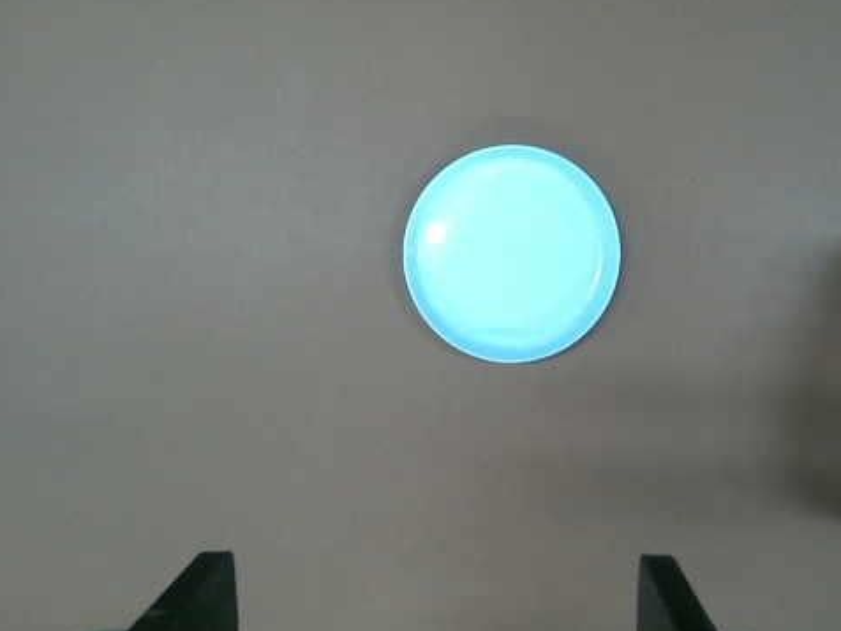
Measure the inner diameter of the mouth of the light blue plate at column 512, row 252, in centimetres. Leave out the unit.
17.2

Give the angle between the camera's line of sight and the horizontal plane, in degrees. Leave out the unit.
84

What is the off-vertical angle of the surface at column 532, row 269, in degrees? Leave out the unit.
89

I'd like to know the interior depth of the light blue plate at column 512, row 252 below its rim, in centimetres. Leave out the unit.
1.2

